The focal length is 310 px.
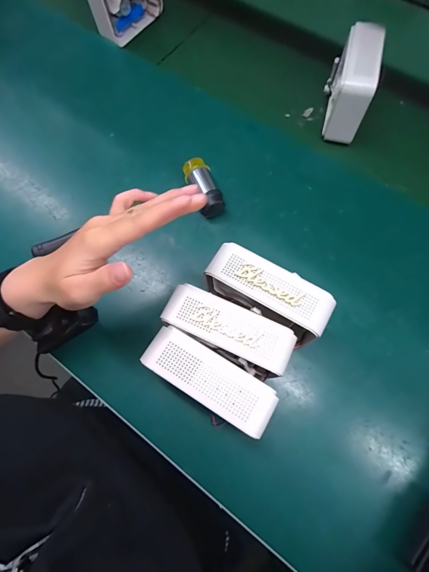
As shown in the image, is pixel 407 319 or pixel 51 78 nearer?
pixel 407 319

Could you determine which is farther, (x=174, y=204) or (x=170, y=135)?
(x=170, y=135)

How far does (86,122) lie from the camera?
1.577ft

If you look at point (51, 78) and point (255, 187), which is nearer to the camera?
point (255, 187)

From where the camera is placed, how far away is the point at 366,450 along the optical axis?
32.8 cm

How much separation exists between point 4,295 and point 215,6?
0.646 meters

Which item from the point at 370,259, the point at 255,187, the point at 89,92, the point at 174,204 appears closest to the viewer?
the point at 174,204

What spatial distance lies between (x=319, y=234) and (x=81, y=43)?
52.5 cm

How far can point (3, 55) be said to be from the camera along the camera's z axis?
52.8cm

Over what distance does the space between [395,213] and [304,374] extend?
0.251 meters

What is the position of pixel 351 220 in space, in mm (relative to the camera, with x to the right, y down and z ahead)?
(183, -87, 408)

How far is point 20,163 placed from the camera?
1.526ft

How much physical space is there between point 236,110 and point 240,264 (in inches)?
12.61

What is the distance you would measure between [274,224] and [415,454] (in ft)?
1.012

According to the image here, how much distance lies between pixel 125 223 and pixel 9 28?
63.0cm

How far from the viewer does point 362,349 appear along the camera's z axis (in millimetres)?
355

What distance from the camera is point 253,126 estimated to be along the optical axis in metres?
0.471

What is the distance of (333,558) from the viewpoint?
305 mm

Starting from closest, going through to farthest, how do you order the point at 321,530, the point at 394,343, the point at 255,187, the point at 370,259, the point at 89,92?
the point at 321,530, the point at 394,343, the point at 370,259, the point at 255,187, the point at 89,92

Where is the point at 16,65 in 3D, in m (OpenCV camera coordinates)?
(-0.337, -0.375, 0.517)

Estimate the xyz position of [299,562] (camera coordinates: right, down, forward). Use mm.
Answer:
(85, 276, 305)

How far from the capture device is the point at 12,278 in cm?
26.9

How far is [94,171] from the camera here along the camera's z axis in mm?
463
